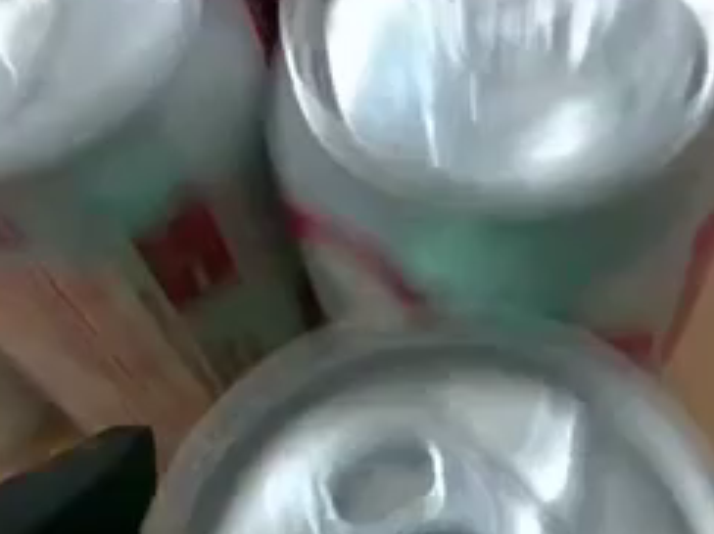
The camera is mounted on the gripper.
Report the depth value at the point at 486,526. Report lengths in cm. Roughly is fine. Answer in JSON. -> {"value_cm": 8}
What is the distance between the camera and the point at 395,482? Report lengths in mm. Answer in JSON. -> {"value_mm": 84}
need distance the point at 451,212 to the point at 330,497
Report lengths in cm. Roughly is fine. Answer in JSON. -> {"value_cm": 3}
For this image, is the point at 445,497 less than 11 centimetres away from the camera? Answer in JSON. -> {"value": true}
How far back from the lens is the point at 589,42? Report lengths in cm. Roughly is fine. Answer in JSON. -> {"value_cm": 11}
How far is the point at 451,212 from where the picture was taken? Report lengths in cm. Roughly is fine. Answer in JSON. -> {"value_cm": 10}
